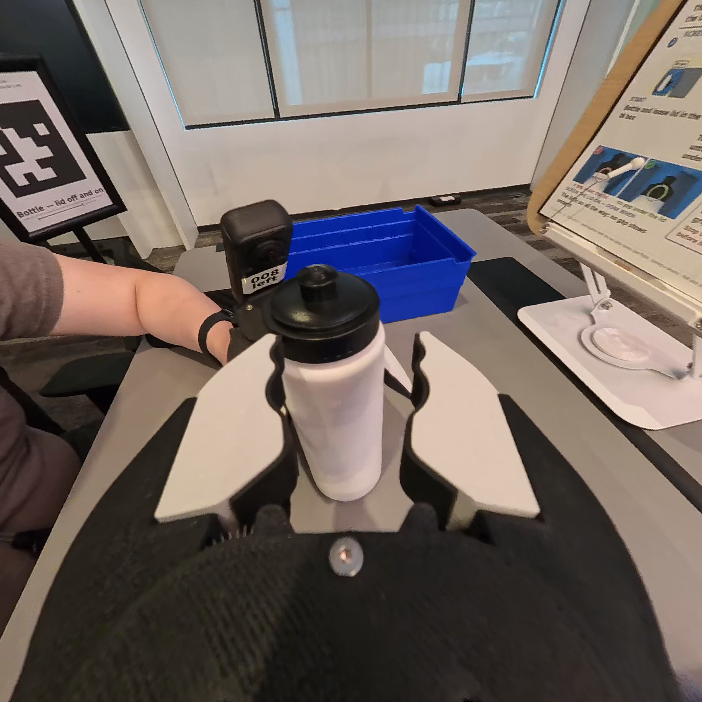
1. Guess how far the bottle at pixel (338, 425) is from the lens. [millimetres] Just the number.
186
2. how far away is the point at (82, 432) from the camera in this shot
[millimetres] Just the number.
531
3. Work out how far the lid at pixel (323, 311) is from the camera's viewpoint. [millimetres] Just the number.
149
4. Quick one: depth of the point at (468, 527), in millimetres? Just the number.
64
5. I'd like to know the distance between the bottle at pixel (338, 425) and the stand at pixel (623, 361). [millimetres] Just the number.
400
6. depth check: the stand at pixel (623, 361) beyond the bin at pixel (380, 258)? Write 1 for yes and 0 for no.
0
